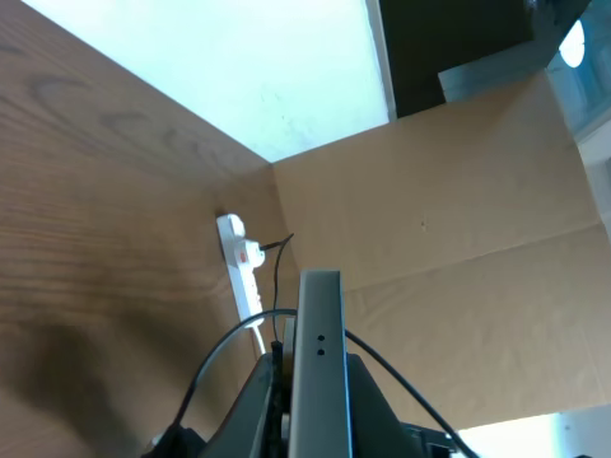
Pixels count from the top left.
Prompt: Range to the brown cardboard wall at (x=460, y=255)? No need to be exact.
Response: 102 cm

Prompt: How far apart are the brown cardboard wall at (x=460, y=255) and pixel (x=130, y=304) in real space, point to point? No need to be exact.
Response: 79 cm

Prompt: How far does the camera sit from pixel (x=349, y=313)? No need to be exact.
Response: 109 cm

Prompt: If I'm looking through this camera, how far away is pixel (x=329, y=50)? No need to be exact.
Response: 72 cm

